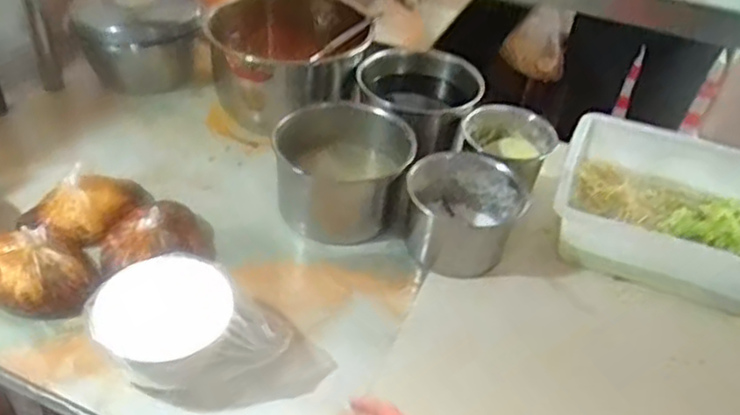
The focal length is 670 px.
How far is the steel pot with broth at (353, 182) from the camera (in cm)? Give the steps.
Edge pixels: (272, 145), (417, 145)
Physical size: about 21.1 cm
Size in the image = 417 - 272 = 145 px
Distance = focal length * physical size / size in the image = 670 * 21.1 / 145 = 97.5 cm
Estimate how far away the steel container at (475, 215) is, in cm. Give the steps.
Edge pixels: (467, 152), (467, 279)
Physical size: about 17.8 cm
Size in the image = 279 - 152 = 127 px
Distance = focal length * physical size / size in the image = 670 * 17.8 / 127 = 93.9 cm
